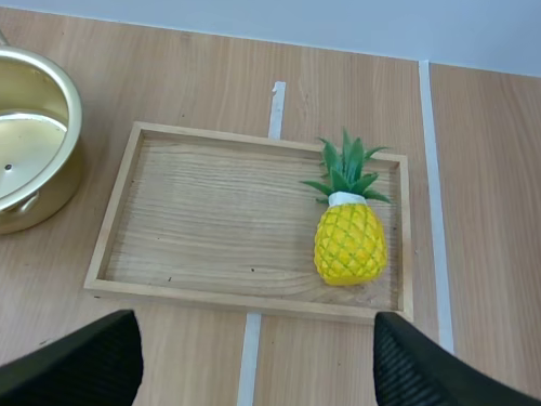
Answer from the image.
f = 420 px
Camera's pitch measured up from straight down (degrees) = 26
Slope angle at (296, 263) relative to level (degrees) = 0
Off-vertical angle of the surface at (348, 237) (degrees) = 74
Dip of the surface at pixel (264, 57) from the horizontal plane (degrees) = 0
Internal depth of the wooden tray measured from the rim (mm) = 16
